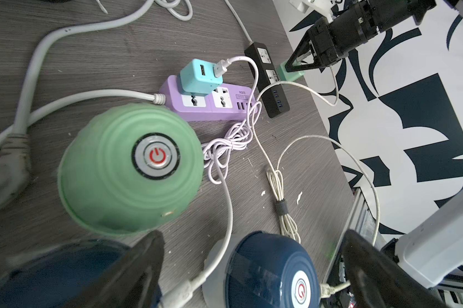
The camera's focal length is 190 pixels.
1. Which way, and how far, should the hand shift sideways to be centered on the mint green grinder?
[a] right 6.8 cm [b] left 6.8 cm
b
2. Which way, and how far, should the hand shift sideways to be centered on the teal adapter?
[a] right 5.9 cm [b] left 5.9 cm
b
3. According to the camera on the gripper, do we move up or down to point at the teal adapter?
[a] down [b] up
b
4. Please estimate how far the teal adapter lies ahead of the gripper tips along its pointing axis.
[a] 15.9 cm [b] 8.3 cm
a
